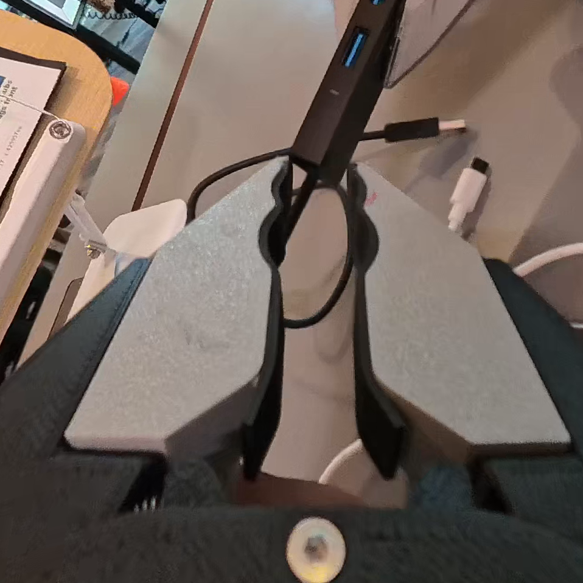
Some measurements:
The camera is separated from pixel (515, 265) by 18.4 cm.
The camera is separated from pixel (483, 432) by 6.8 cm.
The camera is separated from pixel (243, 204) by 10.9 cm.
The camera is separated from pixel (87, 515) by 6.3 cm.
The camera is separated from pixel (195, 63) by 51.9 cm.
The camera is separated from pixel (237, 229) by 10.2 cm.
